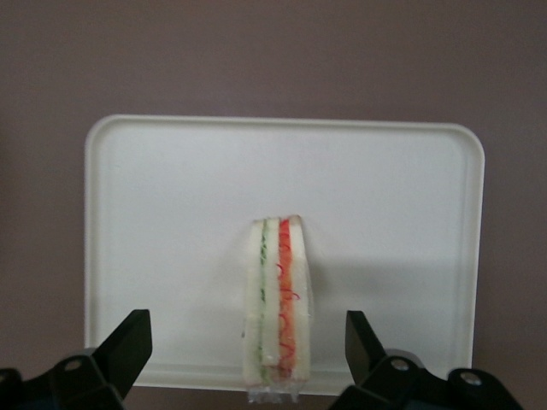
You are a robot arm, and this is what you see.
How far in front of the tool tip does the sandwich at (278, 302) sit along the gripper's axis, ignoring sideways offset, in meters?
0.089 meters

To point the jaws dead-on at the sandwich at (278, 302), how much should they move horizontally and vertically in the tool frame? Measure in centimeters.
Right: 1.4 centimeters; down: 3.5 centimeters

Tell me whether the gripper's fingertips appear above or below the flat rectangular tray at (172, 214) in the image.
Below

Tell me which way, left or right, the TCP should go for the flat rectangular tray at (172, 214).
Left

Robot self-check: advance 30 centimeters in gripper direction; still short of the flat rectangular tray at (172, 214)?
No

